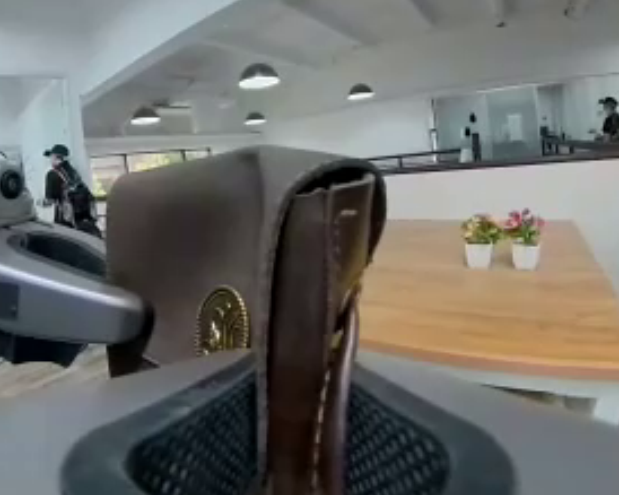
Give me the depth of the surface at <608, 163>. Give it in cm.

107.3 centimetres

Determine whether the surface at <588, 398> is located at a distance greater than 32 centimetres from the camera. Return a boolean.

True

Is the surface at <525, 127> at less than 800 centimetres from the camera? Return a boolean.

True

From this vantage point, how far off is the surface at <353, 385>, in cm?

9.5 centimetres

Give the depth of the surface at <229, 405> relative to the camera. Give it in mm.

90 millimetres

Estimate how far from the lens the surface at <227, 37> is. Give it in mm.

4694 millimetres

